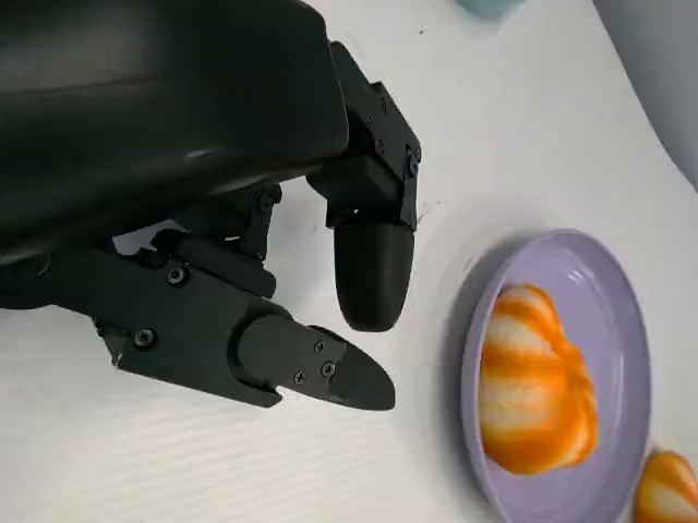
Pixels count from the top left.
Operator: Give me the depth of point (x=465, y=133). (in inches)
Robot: About 10.7 inches.
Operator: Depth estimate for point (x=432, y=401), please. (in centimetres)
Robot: About 24.0 centimetres.
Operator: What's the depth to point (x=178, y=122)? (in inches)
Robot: About 2.5 inches.
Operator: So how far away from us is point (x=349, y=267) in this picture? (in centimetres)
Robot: About 13.7 centimetres.
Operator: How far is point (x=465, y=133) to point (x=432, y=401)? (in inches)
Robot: About 6.5 inches.
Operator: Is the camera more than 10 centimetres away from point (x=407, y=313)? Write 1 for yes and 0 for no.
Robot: 1
